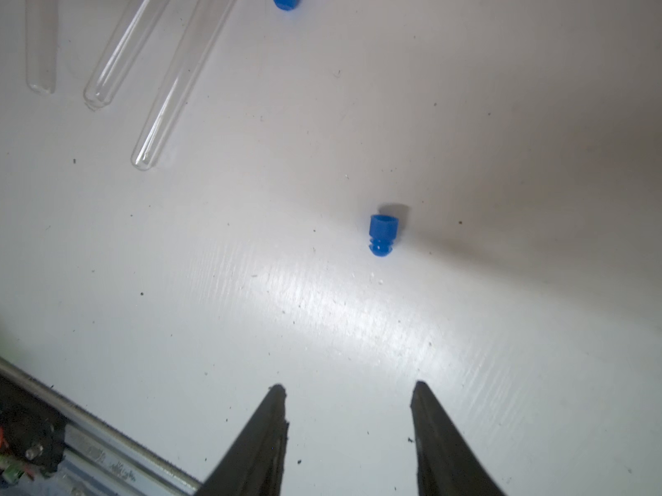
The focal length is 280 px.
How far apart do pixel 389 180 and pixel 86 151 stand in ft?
0.76

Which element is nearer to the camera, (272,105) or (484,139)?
(484,139)

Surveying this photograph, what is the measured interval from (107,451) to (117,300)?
145 mm

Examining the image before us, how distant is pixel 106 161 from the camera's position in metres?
0.21

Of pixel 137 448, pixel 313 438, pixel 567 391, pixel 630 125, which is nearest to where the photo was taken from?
pixel 630 125

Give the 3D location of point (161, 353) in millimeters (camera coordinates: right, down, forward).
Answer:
(-137, 79, 232)

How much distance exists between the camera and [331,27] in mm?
157

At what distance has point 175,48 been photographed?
184 millimetres

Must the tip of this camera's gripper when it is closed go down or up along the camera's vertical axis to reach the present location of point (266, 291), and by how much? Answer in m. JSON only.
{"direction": "up", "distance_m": 0.021}

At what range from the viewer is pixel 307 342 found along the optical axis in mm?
193

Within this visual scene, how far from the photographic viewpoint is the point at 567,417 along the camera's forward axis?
0.512 feet

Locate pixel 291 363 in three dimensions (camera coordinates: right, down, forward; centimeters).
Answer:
(-2.7, 7.6, 19.9)

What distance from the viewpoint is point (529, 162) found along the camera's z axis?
0.14m

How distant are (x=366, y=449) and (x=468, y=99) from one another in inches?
8.53

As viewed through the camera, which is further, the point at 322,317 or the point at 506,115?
the point at 322,317

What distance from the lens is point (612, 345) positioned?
0.14 m

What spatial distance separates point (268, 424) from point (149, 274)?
0.19 m

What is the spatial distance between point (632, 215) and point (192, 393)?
0.31 meters

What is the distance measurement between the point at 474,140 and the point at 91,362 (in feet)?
1.13

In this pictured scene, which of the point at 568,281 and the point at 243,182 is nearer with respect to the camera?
the point at 568,281

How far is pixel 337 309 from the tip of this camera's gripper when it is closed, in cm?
8.8

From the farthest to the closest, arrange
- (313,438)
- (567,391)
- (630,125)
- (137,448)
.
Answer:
(137,448)
(313,438)
(567,391)
(630,125)

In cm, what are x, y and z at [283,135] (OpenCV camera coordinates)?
(-2.9, -6.6, 17.4)

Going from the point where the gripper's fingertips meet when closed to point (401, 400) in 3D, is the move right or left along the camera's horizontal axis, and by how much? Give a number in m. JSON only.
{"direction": "right", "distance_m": 0.042}

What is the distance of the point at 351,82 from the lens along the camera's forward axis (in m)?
0.16

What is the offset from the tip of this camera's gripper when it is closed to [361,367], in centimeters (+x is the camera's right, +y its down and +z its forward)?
(1.6, 2.5, 9.0)

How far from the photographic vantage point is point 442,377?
172 mm
